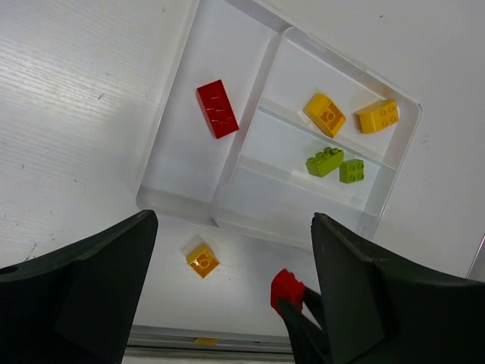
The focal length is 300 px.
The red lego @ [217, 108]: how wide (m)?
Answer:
I'd say 0.036 m.
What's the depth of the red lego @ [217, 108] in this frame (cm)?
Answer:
That's 35.8 cm.
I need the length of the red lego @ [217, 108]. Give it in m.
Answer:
I'd put the red lego @ [217, 108] at 0.064 m.
